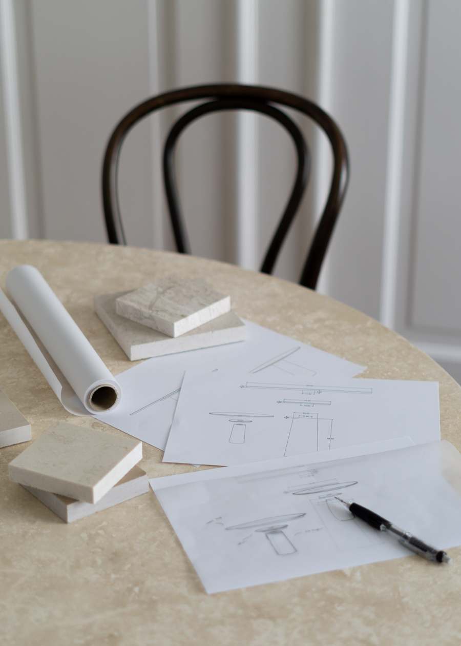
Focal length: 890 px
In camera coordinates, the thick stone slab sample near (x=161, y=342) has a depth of 1101 mm.
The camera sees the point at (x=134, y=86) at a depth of 2292 mm.
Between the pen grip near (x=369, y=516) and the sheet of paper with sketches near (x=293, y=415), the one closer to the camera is the pen grip.
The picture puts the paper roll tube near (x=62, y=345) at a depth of 1049 mm.
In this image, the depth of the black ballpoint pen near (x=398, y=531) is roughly 809 mm.
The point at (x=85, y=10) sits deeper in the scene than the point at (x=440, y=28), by 298 mm.
